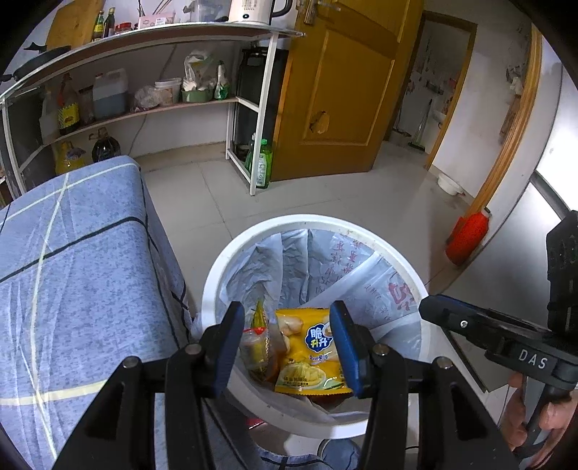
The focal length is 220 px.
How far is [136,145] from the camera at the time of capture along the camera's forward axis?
878mm

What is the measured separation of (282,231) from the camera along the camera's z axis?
0.264 m

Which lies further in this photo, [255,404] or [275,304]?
[275,304]

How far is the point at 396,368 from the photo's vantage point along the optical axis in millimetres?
63

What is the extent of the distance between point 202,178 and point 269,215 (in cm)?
42.8

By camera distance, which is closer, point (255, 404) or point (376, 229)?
point (255, 404)

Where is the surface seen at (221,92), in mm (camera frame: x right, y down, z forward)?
(-293, -707, 797)

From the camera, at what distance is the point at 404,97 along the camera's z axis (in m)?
2.044

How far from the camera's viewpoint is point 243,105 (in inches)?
35.18

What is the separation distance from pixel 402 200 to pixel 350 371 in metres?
1.443

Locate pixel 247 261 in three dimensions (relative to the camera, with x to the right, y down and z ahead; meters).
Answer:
(-0.041, 0.014, 0.237)

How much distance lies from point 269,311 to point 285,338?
9.8 centimetres

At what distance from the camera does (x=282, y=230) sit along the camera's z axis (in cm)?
26.3

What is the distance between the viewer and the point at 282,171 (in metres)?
1.074

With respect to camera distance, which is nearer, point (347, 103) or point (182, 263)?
point (182, 263)

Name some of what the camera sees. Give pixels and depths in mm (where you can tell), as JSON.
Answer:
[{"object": "blue checked cloth", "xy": [72, 260]}, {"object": "green bottle", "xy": [264, 163], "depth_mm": 938}, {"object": "clear brownish wrapper", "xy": [258, 347]}, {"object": "yellow snack packet", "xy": [307, 362], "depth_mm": 252}, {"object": "white shelf rack", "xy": [260, 109], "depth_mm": 705}, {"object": "yellow door", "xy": [343, 90], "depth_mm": 869}]

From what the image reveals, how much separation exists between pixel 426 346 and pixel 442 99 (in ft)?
12.603

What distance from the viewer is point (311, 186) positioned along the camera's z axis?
114.3cm
